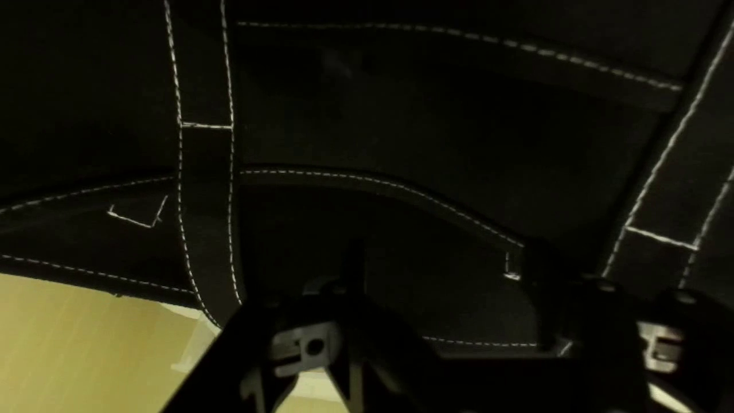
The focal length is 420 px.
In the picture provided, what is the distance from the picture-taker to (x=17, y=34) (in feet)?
0.568

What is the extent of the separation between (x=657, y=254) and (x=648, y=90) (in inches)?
2.83

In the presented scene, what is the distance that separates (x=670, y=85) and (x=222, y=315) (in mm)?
205

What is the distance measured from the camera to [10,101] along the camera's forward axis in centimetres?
18.4

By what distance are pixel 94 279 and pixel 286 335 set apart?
7.16 inches

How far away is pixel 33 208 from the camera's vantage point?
0.184 meters

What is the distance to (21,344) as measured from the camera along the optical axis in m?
1.196

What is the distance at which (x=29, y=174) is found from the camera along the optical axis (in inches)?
7.76

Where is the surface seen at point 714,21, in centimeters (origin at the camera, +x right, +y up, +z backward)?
(11.7, 6.4, -14.3)

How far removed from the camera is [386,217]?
7.65 inches

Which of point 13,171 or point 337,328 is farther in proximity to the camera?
point 13,171

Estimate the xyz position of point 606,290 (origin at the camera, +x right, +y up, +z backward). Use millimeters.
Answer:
(67, -23, -120)

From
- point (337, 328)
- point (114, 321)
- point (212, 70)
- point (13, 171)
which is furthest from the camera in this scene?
point (114, 321)

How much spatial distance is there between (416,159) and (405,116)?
0.063ft

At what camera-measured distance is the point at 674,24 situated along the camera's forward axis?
14.4 cm

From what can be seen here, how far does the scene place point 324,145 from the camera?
0.174m

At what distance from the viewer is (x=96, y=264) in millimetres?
231

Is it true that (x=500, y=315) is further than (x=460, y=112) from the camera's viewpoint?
Yes

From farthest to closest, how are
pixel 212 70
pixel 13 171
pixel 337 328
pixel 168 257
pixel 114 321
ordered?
pixel 114 321
pixel 168 257
pixel 13 171
pixel 212 70
pixel 337 328

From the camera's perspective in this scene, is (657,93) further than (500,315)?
No

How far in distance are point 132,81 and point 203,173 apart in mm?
64

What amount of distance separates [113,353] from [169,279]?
158.7 cm

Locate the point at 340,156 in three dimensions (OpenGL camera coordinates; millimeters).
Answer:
(-12, 22, -177)
